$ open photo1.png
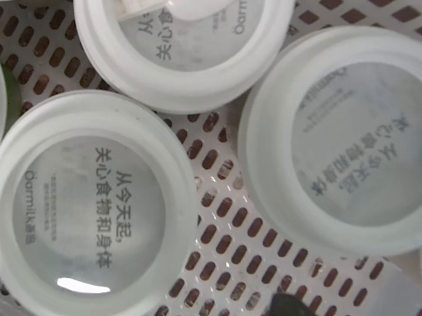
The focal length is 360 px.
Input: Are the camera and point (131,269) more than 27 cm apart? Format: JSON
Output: {"value": false}
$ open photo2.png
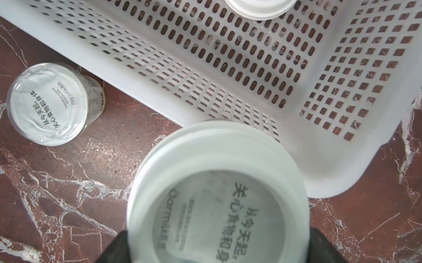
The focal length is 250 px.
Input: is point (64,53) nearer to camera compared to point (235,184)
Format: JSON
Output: {"value": false}
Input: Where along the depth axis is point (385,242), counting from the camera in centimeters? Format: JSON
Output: {"value_cm": 31.1}
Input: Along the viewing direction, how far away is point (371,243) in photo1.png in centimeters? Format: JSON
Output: {"value_cm": 13.4}
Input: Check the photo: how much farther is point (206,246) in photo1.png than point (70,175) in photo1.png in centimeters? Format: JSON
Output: {"value_cm": 9.3}
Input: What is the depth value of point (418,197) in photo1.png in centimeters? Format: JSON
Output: {"value_cm": 13.7}
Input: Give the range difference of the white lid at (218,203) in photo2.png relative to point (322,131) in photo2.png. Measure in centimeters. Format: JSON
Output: {"value_cm": -13.4}
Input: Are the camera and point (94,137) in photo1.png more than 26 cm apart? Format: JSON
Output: {"value": false}
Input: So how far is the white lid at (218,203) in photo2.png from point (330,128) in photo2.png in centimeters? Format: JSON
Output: {"value_cm": 16.6}
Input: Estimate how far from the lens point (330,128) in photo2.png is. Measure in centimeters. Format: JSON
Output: {"value_cm": 21.7}
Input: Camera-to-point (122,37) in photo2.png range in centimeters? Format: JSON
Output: {"value_cm": 23.0}
